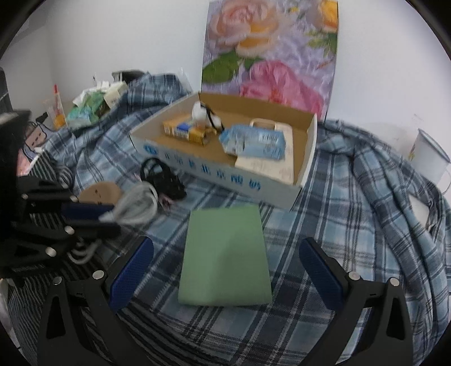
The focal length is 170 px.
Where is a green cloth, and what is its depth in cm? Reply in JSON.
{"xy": [224, 270], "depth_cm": 12.4}
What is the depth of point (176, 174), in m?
0.215
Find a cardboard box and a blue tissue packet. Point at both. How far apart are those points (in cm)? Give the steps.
Cardboard box: at (209, 163), depth ≈ 17.3 cm
Blue tissue packet: at (240, 140), depth ≈ 20.4 cm
Offset across the image ≈ 4.8 cm
Depth offset = 20.4 − 17.3 = 3.1 cm
Distance = √(offset across the image² + depth offset²) = √(4.8² + 3.1²) = 5.7 cm
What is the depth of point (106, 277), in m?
0.061
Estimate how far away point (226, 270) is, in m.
0.124
